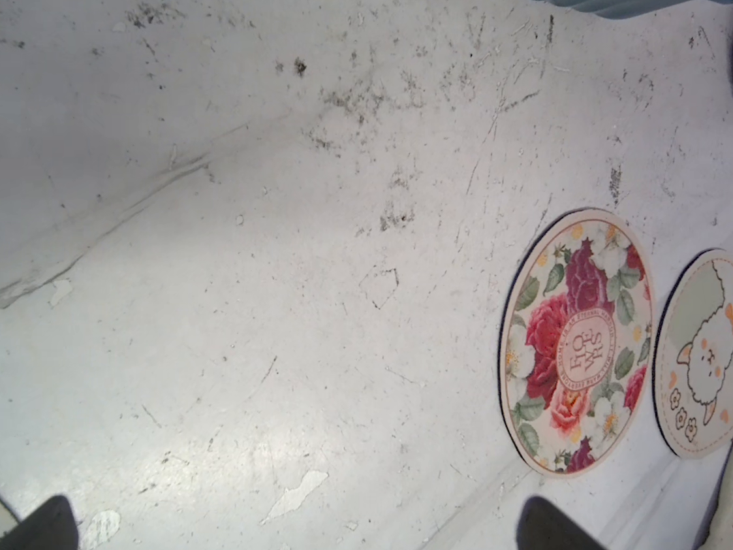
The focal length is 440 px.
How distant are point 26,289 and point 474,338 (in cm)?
23.3

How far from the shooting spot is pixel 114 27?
0.157 m

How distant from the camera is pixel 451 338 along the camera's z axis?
269 millimetres

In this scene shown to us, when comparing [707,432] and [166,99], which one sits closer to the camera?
[166,99]

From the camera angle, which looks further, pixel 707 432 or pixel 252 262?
pixel 707 432

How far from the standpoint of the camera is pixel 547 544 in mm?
95

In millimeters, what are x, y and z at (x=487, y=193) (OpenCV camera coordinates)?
(70, -46, 276)

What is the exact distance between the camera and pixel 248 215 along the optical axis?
0.631ft

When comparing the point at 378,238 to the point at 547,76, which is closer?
the point at 378,238

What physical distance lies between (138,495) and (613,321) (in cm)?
33.7

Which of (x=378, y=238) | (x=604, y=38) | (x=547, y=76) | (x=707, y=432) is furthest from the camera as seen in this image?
(x=707, y=432)

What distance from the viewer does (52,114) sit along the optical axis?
14.7 centimetres

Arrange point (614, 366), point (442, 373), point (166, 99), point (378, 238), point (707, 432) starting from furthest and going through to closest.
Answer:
point (707, 432) → point (614, 366) → point (442, 373) → point (378, 238) → point (166, 99)

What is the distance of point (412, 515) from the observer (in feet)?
0.857

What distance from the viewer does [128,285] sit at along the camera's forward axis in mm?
166

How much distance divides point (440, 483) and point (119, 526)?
178 mm

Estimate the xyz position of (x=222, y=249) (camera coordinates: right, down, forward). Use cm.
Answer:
(-6.5, -1.1, 18.7)

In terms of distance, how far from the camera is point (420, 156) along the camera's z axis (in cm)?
24.5

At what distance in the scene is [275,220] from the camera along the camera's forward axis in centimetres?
20.0

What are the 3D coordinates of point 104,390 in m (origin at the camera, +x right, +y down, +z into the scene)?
(-0.106, 0.044, 0.163)

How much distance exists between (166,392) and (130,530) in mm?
55

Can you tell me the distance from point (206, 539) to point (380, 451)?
0.320ft

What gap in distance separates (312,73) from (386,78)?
0.140 ft
